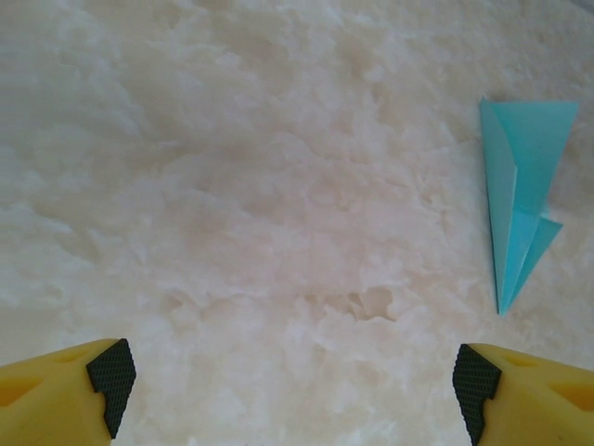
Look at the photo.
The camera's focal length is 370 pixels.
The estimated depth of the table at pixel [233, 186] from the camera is 26.3 centimeters.
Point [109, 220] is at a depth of 22.9 centimeters.
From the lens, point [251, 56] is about 29.0 centimeters away.
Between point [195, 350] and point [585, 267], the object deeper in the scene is point [585, 267].
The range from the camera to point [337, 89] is 31.3 centimeters.
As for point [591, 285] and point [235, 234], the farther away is point [591, 285].
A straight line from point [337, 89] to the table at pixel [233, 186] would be 13.0 centimeters long.
